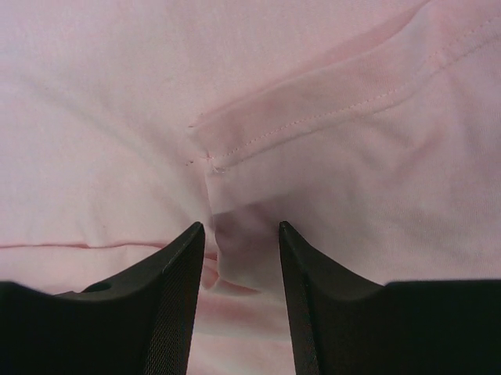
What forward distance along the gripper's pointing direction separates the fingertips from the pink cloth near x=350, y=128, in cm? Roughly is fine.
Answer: 2cm
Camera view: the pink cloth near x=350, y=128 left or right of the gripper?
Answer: Right
